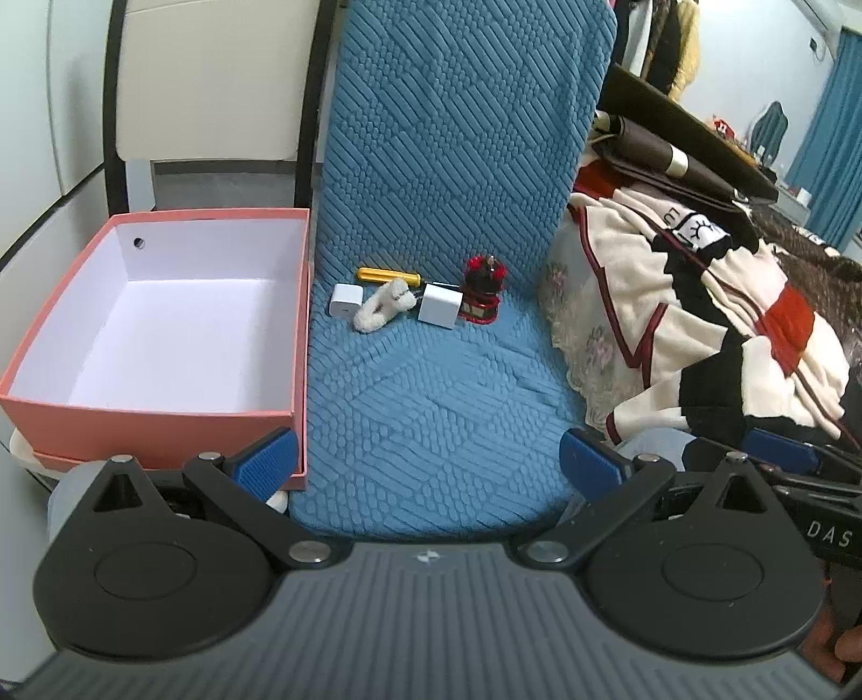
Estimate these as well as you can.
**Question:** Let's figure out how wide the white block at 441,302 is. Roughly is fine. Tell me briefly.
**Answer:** Just about 50 mm.

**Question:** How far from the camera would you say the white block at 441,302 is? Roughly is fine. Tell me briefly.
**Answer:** I'd say 544 mm.

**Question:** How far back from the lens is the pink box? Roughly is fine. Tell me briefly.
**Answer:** About 433 mm.

